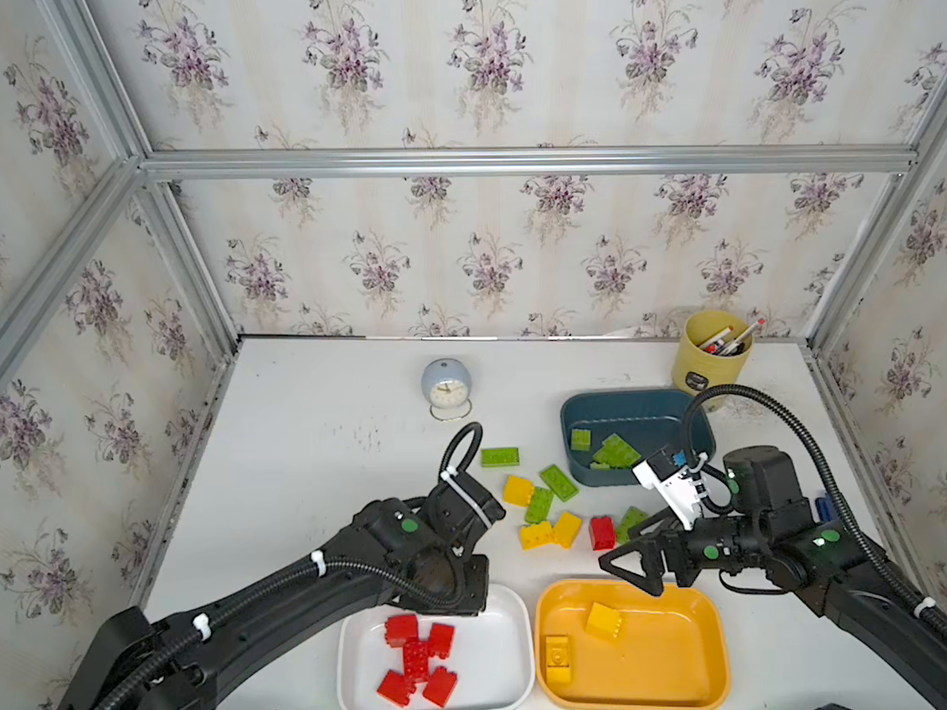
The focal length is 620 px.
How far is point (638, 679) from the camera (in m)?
0.83
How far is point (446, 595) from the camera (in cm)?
68.3
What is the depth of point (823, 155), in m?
1.00
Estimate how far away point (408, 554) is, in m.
0.55
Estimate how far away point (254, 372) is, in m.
1.19
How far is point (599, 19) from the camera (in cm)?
88.6
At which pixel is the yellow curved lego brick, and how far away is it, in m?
(558, 642), 0.845 m
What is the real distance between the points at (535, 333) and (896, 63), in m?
0.72
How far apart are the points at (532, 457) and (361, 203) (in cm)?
53.3
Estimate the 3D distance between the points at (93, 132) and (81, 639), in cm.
70.1
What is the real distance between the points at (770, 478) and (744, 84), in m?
0.65
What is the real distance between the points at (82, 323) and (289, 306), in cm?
40.8
